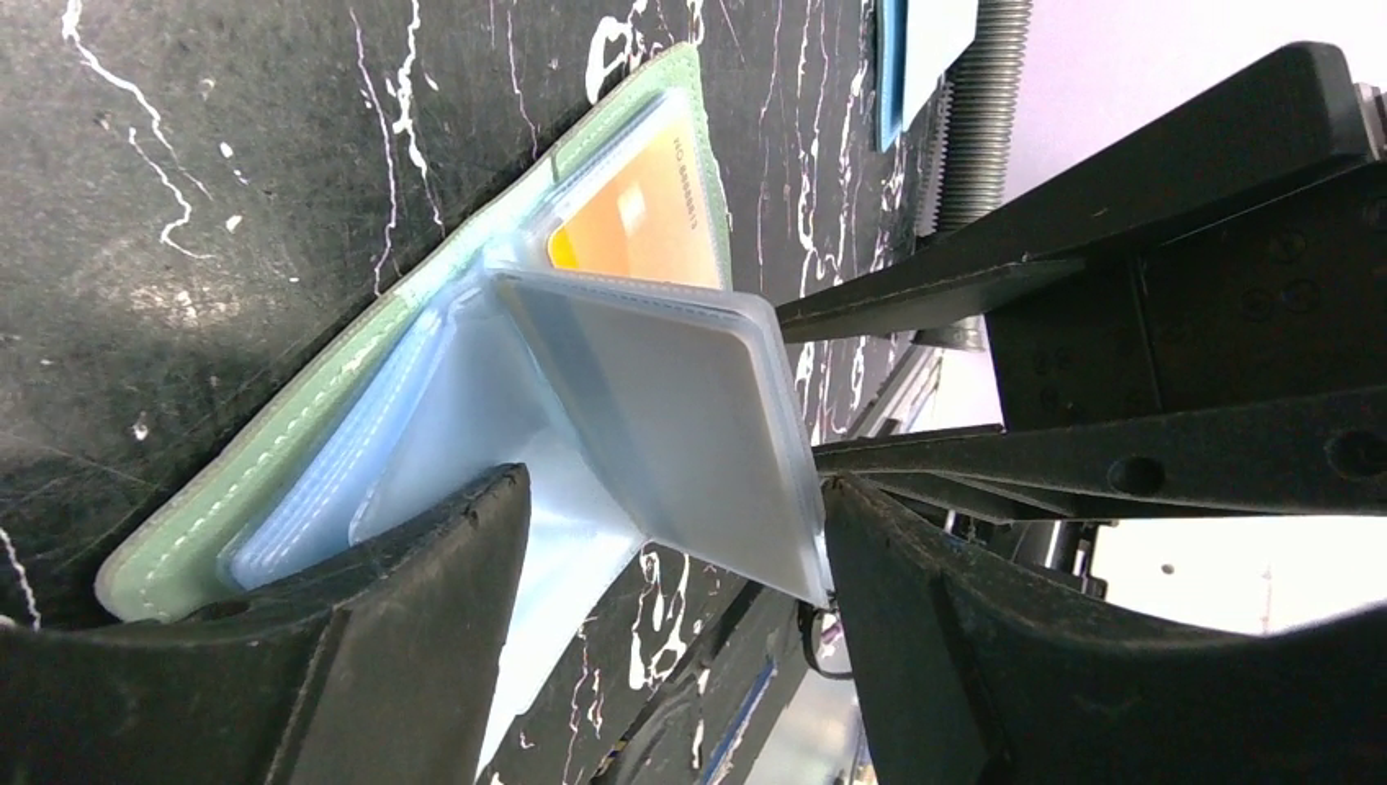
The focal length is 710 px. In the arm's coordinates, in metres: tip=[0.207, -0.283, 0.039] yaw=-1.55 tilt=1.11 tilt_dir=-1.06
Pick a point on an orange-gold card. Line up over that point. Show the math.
Orange-gold card: at (638, 236)
Going straight down, the gripper lands at: (669, 483)
Offset right in the picture ≈ 0.026 m (measured in the arm's xy plane; from this camera angle, the point appears left of the landing spot)
Offset up in the picture ≈ 0.044 m
Picture right, in the arm's axes = (cos(yaw), sin(yaw)) = (cos(-1.55), sin(-1.55)) = (0.021, -1.000)
Picture up, in the arm's axes = (-sin(yaw), cos(yaw)) = (1.000, 0.021)
Move = offset right × picture right + offset up × picture up = 0.026 × (0.021, -1.000) + 0.044 × (1.000, 0.021) = (0.045, -0.025) m
New position = tip + move = (0.207, -0.283) + (0.045, -0.025) = (0.252, -0.308) m
Distance to move = √(0.045² + (-0.025)²) = 0.051 m
Lined up before the move (within 0.02 m)? 0.051 ≥ 0.02, so no
